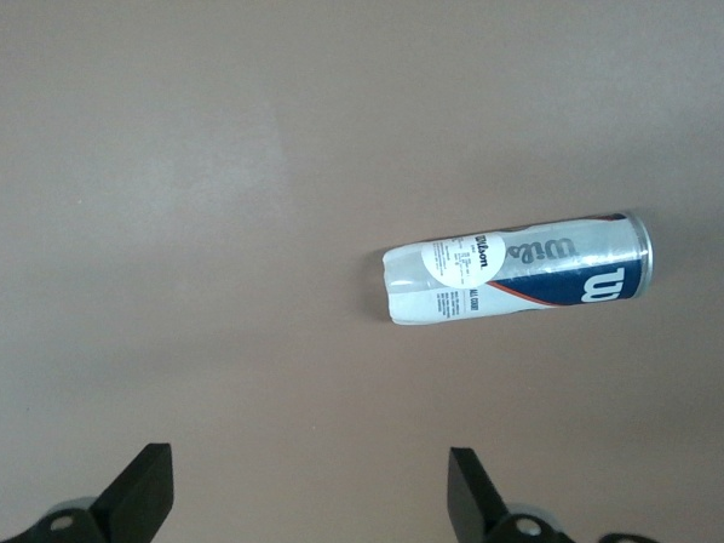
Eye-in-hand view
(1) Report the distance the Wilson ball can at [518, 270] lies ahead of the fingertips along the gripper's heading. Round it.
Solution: Roughly 0.23 m ahead of the tips.
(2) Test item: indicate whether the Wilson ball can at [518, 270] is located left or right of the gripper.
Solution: My answer: right.
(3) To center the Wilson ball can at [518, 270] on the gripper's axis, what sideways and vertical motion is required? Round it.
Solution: Move the gripper 0.16 m right and 0.06 m up.
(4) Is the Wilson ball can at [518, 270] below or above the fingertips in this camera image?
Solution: The Wilson ball can at [518, 270] appears above the fingertips in the camera image.
